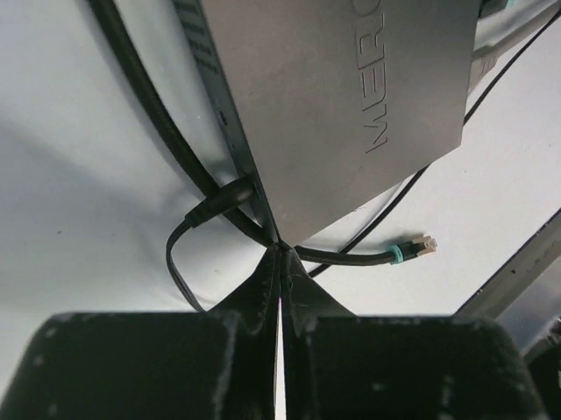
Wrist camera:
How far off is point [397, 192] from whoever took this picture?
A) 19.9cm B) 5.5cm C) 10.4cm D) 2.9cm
A
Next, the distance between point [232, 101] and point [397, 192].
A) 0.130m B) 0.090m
A
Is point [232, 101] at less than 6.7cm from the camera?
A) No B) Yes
A
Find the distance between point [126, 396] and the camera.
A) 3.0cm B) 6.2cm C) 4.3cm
A
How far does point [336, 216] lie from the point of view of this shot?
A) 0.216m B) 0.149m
B
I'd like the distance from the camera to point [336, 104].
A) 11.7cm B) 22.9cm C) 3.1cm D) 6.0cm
A
